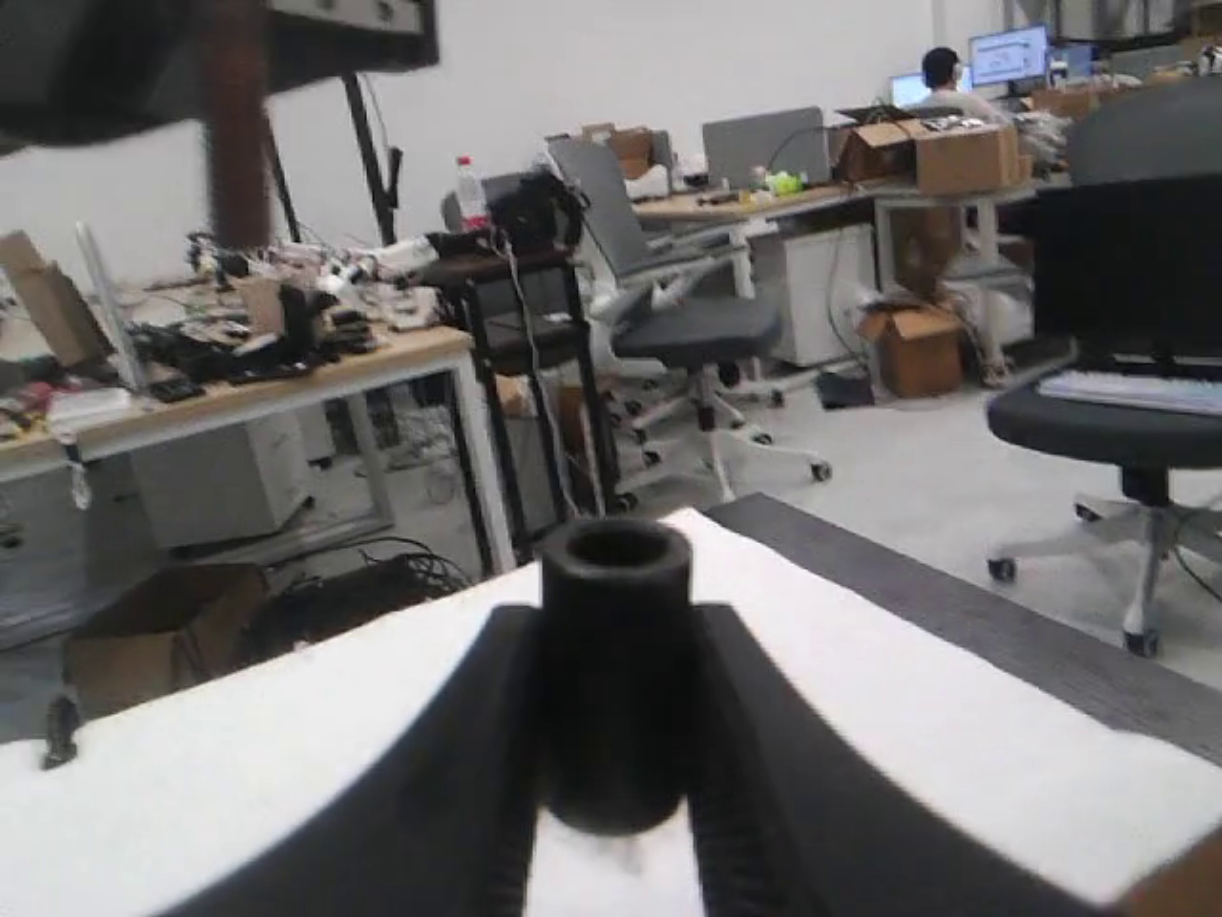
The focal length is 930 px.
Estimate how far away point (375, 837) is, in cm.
6.9
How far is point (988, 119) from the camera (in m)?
3.060
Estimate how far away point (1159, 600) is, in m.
1.916
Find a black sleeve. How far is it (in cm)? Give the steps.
Pixel: (611, 648)
Opposite edges: (619, 518), (619, 833)
Size in pixels = 833 - 518 = 315 px
Actual size ~ 3.6 cm
Distance = focal length * actual size / size in pixels = 930 * 3.6 / 315 = 10.6 cm
